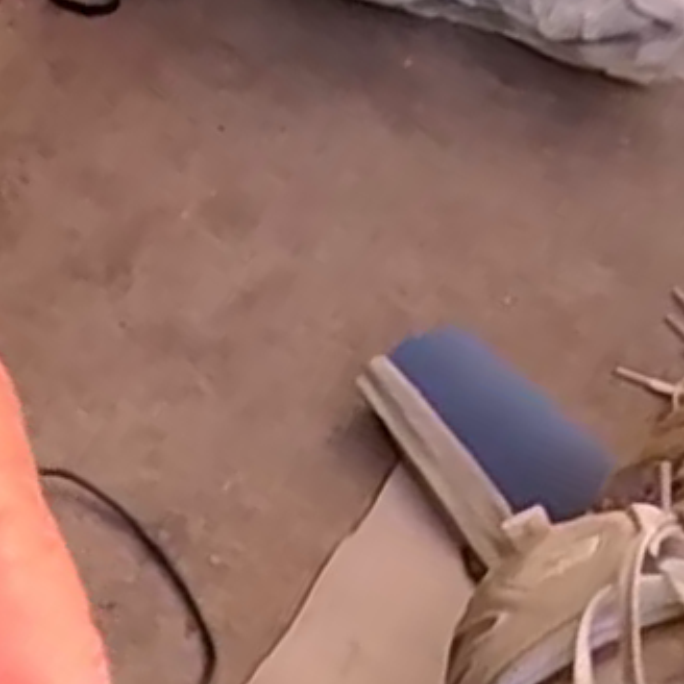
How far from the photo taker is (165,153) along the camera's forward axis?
3.009ft

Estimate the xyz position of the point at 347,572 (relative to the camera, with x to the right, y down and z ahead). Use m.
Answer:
(0.002, 0.125, 0.737)

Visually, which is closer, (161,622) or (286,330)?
(161,622)

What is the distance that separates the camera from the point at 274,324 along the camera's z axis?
86.2 cm

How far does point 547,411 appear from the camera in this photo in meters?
0.82

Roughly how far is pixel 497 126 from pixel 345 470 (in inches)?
12.82

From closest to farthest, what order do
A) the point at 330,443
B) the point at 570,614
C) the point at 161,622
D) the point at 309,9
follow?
the point at 570,614 < the point at 161,622 < the point at 330,443 < the point at 309,9

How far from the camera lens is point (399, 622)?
717mm

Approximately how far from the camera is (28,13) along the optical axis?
99.2cm

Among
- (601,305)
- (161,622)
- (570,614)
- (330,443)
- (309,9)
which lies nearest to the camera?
(570,614)

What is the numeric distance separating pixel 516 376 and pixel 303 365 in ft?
0.43

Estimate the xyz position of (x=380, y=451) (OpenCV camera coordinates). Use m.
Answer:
(0.022, 0.063, 0.786)

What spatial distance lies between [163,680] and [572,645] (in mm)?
309

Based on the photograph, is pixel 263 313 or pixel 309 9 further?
pixel 309 9

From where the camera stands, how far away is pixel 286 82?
94.5 cm

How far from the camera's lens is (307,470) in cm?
79.0

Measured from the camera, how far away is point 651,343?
0.87 m

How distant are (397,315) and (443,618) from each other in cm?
19.2

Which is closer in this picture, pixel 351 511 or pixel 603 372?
pixel 351 511

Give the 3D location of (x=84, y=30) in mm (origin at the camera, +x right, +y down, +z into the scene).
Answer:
(-199, -241, 980)

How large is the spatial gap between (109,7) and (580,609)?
2.276ft

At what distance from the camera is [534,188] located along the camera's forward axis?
3.058 feet

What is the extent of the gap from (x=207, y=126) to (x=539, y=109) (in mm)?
266
